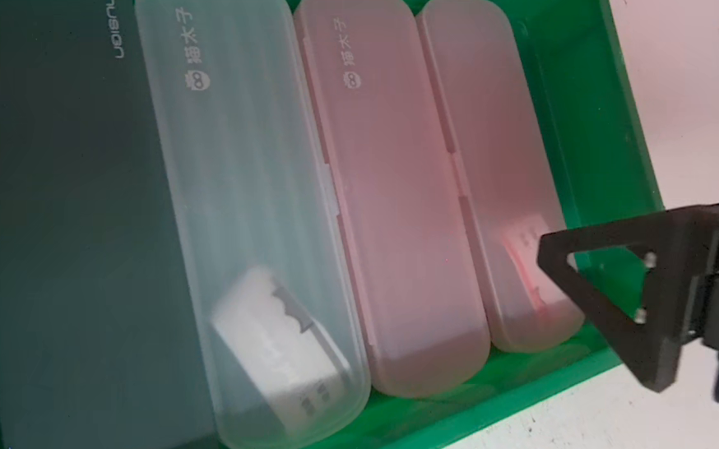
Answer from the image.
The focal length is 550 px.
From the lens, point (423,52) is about 33.0cm away.
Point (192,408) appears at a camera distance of 22.8cm.
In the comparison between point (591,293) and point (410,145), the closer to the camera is point (591,293).
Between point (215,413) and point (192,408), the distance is 1.0cm.
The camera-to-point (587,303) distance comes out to 23.7cm.
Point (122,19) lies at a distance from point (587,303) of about 23.3cm.
